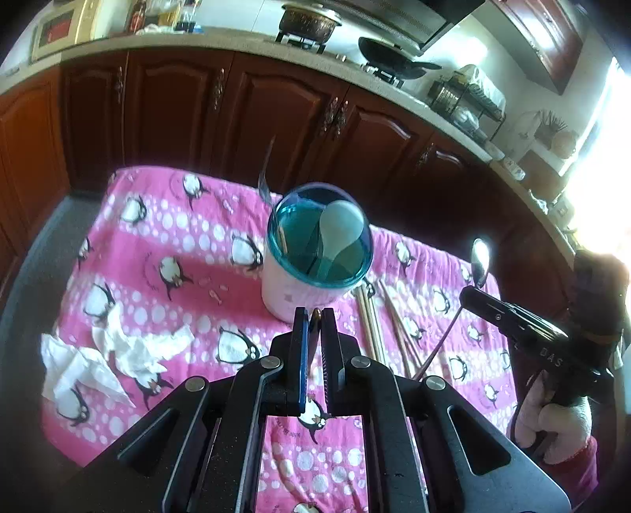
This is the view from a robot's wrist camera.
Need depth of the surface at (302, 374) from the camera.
The picture puts the surface at (302, 374) at a depth of 0.077 meters.

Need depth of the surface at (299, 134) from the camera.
The picture puts the surface at (299, 134) at a depth of 0.803 meters.

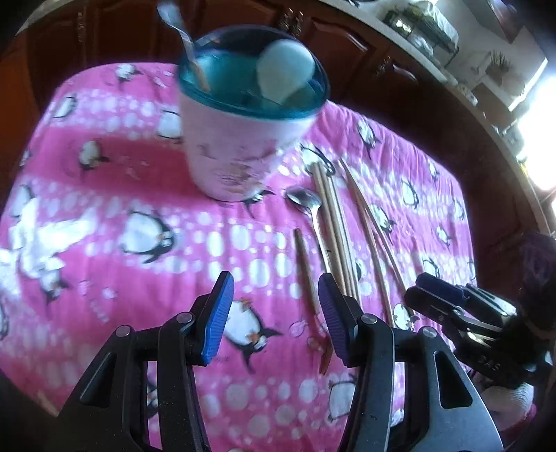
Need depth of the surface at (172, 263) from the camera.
The picture puts the surface at (172, 263) at a depth of 0.162 meters.

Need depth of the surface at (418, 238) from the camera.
The picture puts the surface at (418, 238) at a depth of 0.291 meters.

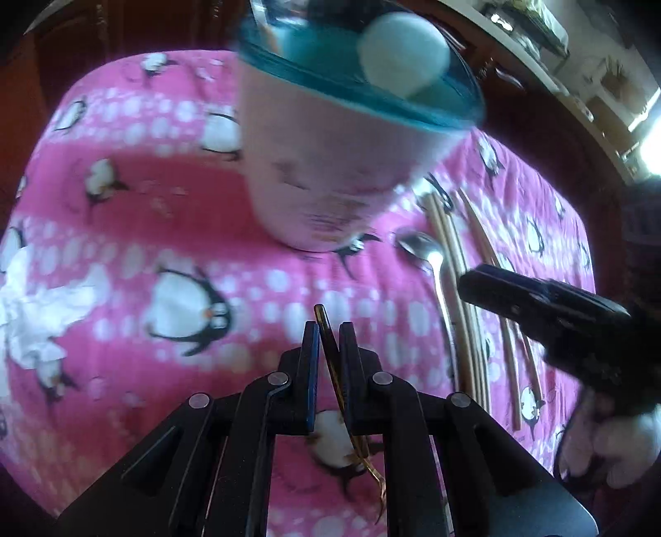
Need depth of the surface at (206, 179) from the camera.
The picture puts the surface at (206, 179) at a depth of 0.162 meters.

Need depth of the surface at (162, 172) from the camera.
The picture puts the surface at (162, 172) at a depth of 0.151 meters.

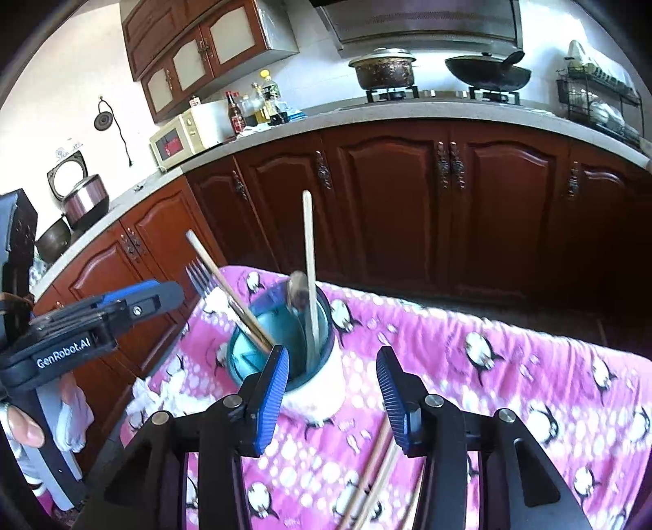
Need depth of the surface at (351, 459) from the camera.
The picture puts the surface at (351, 459) at a depth of 0.238 meters.

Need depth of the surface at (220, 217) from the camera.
The picture puts the surface at (220, 217) at a depth of 1.167 meters.

